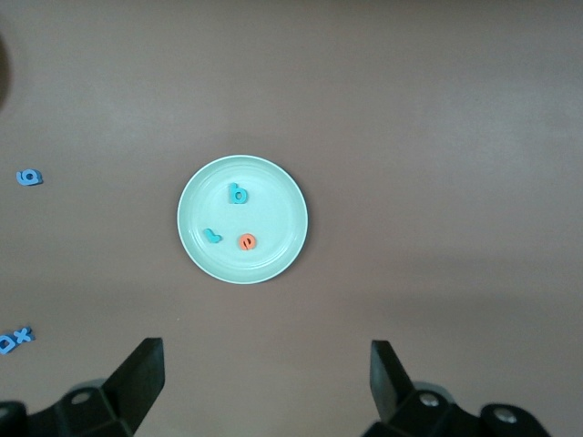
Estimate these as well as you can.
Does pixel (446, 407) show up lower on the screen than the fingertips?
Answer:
Yes.
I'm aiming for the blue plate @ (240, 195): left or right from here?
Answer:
Left.
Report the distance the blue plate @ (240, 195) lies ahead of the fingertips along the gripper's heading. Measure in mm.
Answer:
393 millimeters.
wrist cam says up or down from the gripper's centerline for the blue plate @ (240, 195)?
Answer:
Up.
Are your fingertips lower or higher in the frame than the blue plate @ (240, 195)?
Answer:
Lower.
